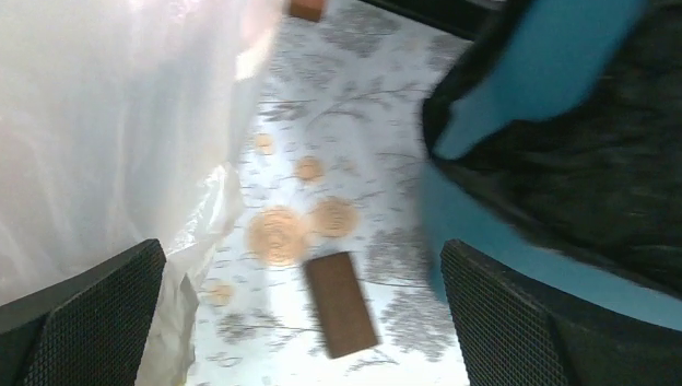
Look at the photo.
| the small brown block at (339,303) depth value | 28.6 centimeters |
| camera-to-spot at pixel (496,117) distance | 19.4 centimeters |
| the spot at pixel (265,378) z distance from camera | 26.9 centimeters |
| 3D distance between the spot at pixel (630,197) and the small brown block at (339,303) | 17.6 centimeters |
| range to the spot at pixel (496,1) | 40.7 centimeters |
